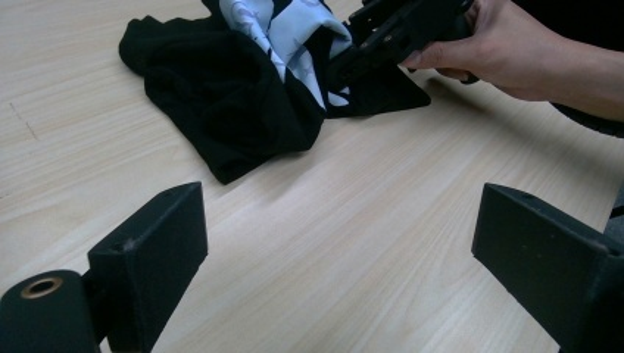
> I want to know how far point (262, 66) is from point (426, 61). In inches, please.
The distance is about 5.4 in.
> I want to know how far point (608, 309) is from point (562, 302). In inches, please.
The distance is about 0.3 in.
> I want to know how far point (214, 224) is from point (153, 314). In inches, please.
The distance is about 5.3 in.
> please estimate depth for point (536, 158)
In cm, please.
I'd estimate 28.4 cm.
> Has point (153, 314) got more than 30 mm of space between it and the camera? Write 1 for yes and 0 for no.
1
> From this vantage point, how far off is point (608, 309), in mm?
It's about 63 mm away.
